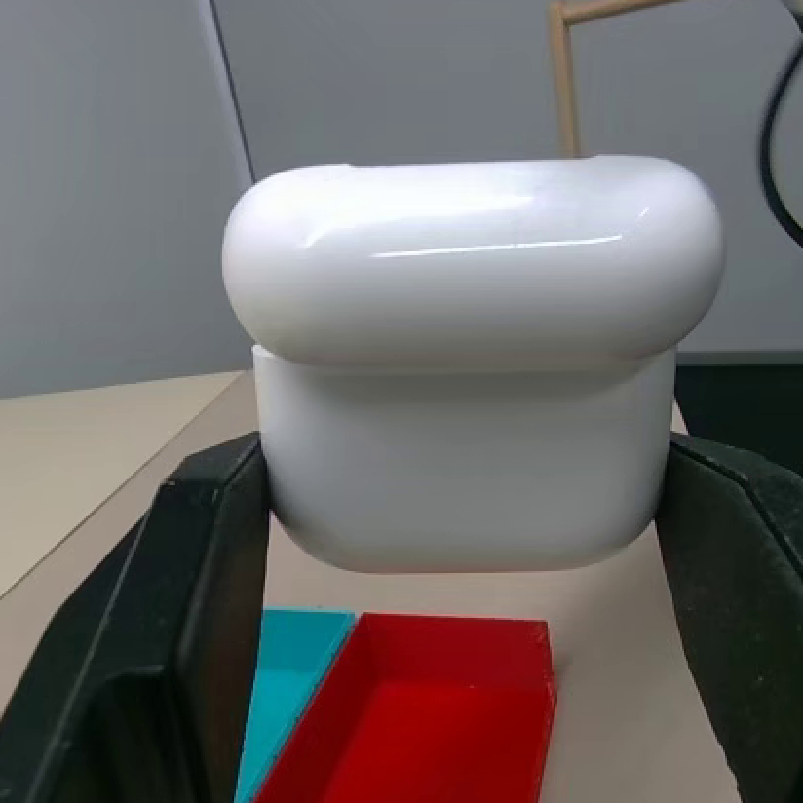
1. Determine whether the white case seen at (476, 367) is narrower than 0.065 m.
Yes.
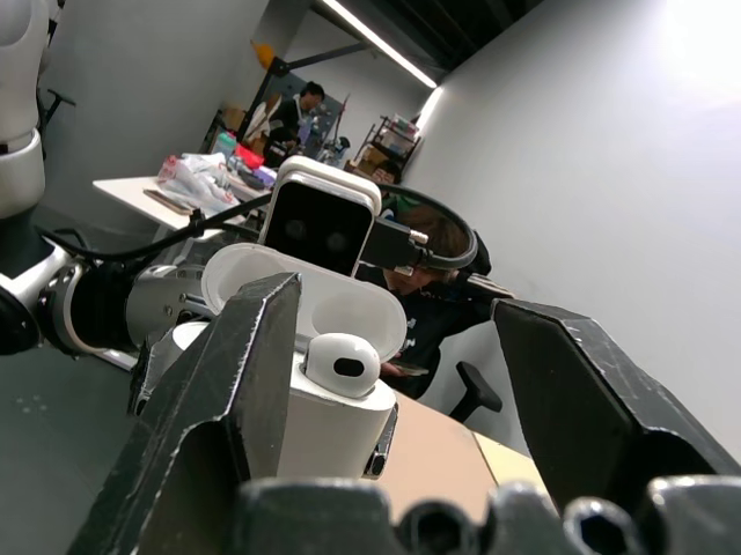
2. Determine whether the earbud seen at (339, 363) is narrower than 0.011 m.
No.
